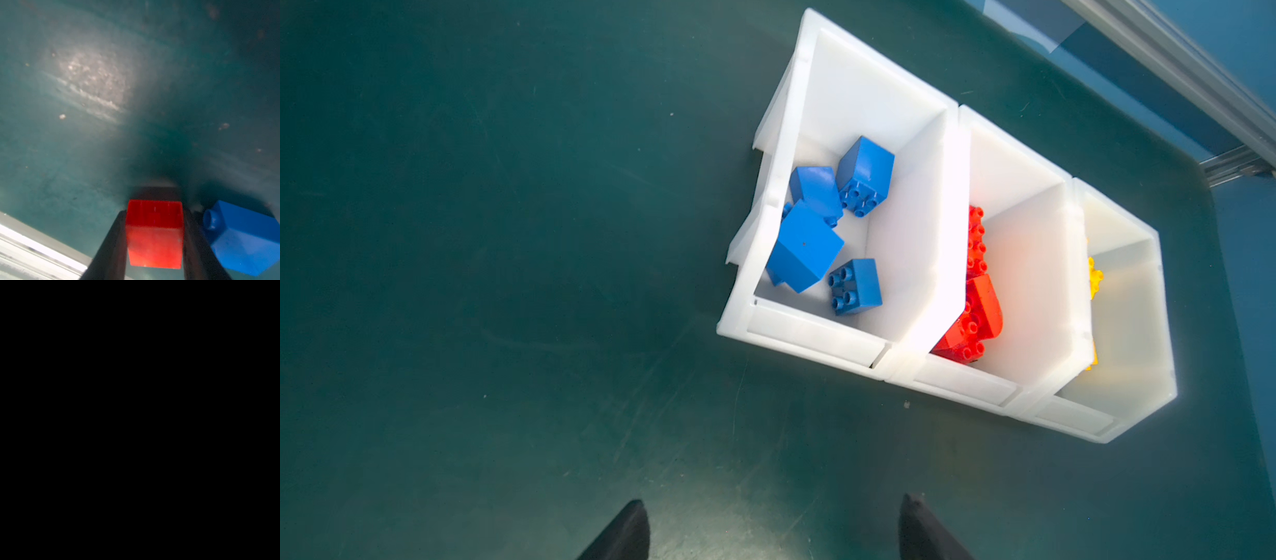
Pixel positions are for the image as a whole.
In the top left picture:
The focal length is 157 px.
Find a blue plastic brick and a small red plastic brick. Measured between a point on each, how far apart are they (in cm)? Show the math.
Blue plastic brick: pixel (245, 240), depth ≈ 8.1 cm
Small red plastic brick: pixel (155, 239), depth ≈ 8.2 cm
Difference in the image plane ≈ 4.7 cm
Depth difference = 8.2 - 8.1 = 0.1 cm
Total distance = √(difference in the image plane² + depth difference²) = √(4.7² + 0.1²) = 4.7 cm
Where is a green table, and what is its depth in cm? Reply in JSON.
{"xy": [70, 121], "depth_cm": 7.7}
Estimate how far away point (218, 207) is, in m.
0.088
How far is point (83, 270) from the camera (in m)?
0.141
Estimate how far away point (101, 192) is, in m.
0.097
